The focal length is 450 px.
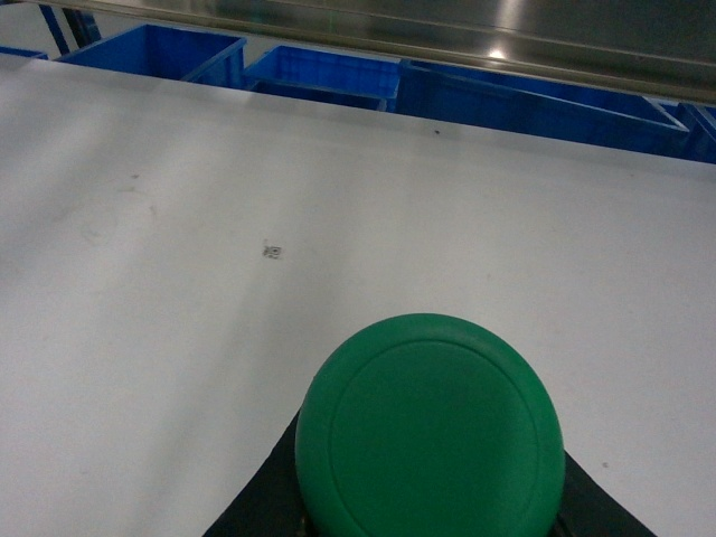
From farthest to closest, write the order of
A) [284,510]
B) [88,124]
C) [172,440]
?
[88,124] → [172,440] → [284,510]

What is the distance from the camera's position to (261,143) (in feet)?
1.467

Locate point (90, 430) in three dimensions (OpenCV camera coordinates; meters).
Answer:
(-0.155, 0.086, 0.249)

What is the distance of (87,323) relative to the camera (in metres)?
0.295

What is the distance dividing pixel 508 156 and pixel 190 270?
0.337 metres

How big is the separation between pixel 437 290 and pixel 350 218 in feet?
0.331

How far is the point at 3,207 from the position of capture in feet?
1.191

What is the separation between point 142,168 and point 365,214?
210mm

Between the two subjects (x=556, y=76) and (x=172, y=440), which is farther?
(x=556, y=76)

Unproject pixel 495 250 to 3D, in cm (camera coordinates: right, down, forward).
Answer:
(10.8, -2.3, 37.8)

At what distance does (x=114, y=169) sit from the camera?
1.333 feet

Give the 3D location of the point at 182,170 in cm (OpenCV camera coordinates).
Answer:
(-17.0, -9.9, 41.2)

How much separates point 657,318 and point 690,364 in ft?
0.134

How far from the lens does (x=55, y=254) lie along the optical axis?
333 millimetres

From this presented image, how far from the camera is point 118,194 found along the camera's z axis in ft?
1.261

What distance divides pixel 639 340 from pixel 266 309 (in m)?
0.274

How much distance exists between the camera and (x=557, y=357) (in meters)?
0.314

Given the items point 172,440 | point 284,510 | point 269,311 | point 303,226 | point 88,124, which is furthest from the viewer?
point 88,124

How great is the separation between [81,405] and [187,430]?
0.065 m

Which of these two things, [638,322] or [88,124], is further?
[88,124]

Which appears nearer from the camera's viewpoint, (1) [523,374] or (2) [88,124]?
(1) [523,374]

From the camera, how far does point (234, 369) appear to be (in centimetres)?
28.1

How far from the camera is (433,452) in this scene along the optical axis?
0.210 ft
